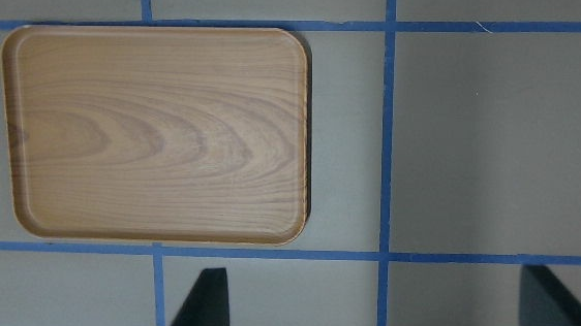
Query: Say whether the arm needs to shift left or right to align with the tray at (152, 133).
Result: To grasp the tray at (152, 133), the jaws have to slide left.
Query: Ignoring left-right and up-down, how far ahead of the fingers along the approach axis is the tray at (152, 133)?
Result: The forward offset of the tray at (152, 133) from the gripper's fingertips along the approach axis is 334 millimetres.
